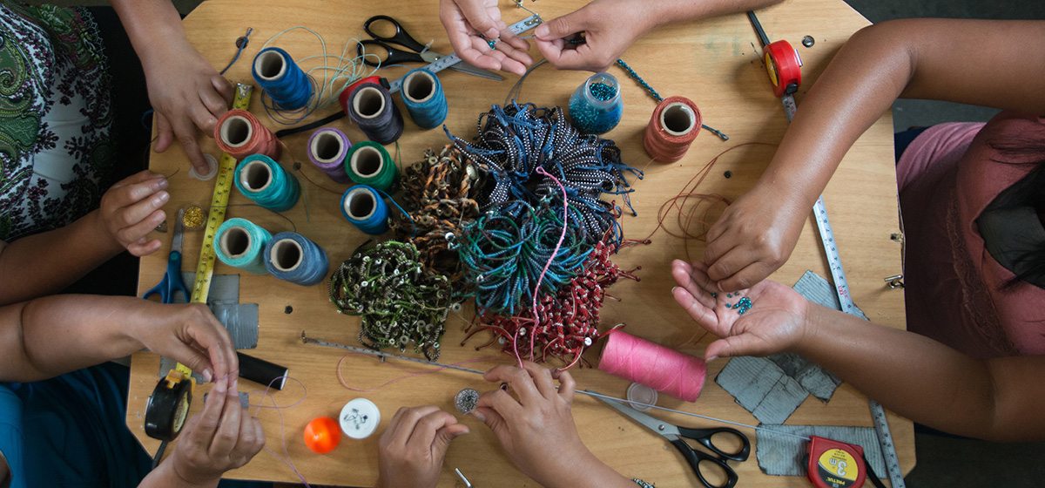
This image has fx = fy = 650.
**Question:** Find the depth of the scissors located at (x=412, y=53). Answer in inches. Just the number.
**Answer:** 30.9

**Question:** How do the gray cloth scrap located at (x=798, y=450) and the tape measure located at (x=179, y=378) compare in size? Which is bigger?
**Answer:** tape measure

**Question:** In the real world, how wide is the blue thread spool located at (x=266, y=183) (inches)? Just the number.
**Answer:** 1.9

